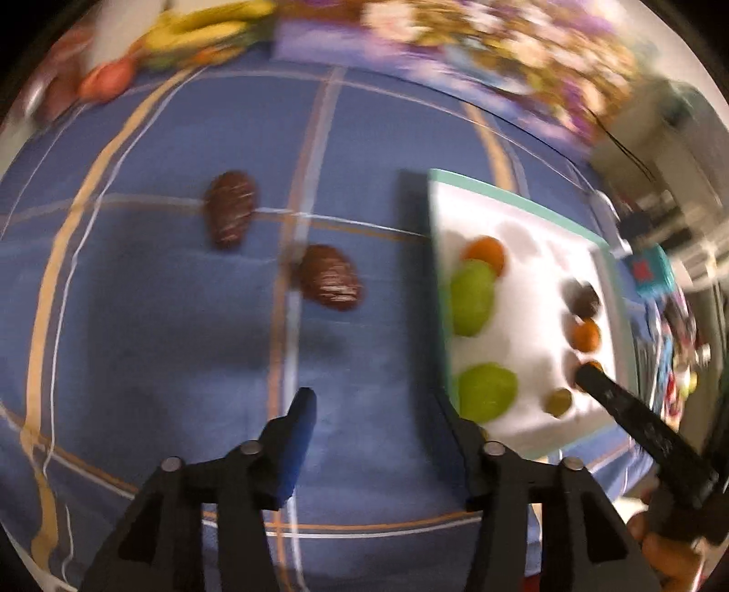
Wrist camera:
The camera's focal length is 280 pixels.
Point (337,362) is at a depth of 0.169 m.
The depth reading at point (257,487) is 0.062 m.
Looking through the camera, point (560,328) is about 0.231 m away.
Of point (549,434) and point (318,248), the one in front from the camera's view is point (318,248).
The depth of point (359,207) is 0.205 m.
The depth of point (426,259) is 0.208 m.
